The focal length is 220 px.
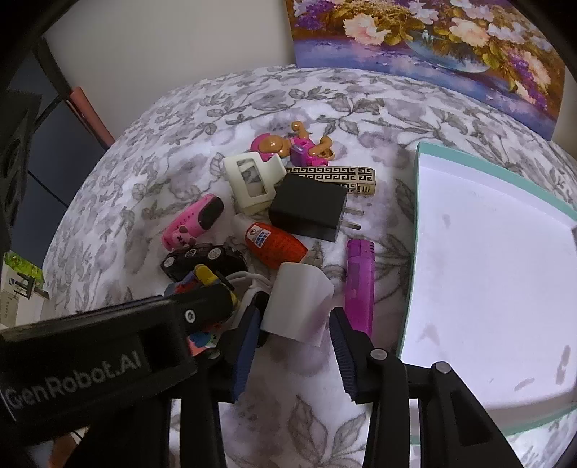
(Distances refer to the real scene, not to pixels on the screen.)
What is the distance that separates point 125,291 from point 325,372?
21.9 cm

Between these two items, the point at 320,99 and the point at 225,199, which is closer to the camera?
the point at 225,199

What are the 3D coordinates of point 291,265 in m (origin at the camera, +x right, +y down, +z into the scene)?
(0.000, 0.006, 0.121)

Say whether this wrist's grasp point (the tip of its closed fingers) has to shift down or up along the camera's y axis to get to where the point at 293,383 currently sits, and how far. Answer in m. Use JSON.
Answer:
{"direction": "down", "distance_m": 0.052}

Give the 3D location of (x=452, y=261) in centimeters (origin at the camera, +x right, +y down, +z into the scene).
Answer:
(12.4, 0.6, 14.0)

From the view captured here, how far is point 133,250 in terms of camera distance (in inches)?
8.47

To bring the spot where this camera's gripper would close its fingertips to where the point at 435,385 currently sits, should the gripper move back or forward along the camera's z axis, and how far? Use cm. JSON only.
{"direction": "back", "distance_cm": 7.1}

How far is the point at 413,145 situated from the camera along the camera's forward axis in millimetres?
196

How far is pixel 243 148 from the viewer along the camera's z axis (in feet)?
0.809

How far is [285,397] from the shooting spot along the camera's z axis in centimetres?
12.8

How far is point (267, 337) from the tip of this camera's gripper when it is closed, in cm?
3.3

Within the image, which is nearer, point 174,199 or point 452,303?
point 452,303

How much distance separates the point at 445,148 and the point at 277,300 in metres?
0.195

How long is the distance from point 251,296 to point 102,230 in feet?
1.007

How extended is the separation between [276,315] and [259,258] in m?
0.063

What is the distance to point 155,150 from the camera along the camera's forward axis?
1.021ft

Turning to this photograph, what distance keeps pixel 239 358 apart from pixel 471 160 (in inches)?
9.49

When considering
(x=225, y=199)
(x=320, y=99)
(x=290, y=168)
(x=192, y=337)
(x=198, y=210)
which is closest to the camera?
(x=192, y=337)

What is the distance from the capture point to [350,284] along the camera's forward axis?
14.8cm

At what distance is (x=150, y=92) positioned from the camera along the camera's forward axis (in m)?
0.549

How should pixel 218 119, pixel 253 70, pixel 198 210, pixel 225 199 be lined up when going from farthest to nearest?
pixel 253 70 > pixel 218 119 > pixel 225 199 > pixel 198 210

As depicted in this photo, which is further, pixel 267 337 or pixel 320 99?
pixel 320 99

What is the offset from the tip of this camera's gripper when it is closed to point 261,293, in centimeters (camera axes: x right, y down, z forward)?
(-2.0, -1.2, 0.5)

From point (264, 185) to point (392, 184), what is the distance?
11.6 cm

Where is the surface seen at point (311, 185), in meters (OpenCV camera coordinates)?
(0.014, -0.052, 0.163)

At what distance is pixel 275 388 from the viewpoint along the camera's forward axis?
132 millimetres

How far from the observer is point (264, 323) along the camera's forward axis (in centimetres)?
11.4
